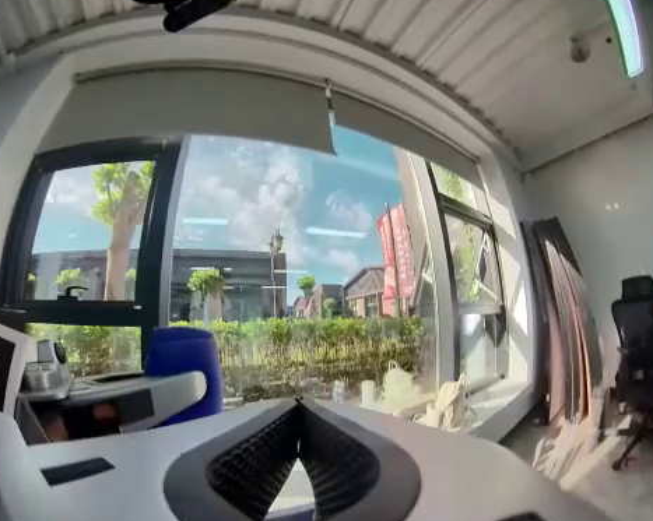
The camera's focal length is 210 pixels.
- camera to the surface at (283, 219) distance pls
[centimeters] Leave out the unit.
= 109.6
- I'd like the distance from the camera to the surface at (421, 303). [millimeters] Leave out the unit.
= 1430
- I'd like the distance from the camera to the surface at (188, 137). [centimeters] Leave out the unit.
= 91.0
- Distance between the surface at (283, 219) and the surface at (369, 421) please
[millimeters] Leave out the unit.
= 1088
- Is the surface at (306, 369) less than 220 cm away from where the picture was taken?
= Yes.
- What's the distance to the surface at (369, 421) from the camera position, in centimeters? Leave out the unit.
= 7.4
